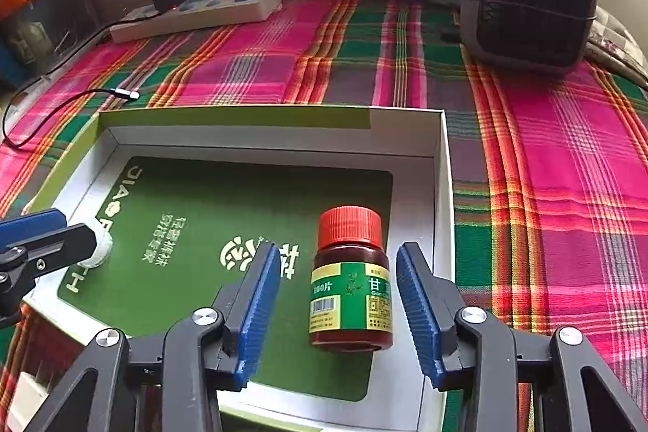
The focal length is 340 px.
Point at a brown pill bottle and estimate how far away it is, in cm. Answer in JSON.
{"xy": [351, 302], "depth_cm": 11.0}
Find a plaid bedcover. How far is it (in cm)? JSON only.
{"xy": [588, 223], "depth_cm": 15.1}
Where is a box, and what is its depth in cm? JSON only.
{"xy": [342, 154], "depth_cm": 19.0}
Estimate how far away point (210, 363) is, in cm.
6.6
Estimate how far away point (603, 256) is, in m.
0.136
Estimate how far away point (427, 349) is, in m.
0.075
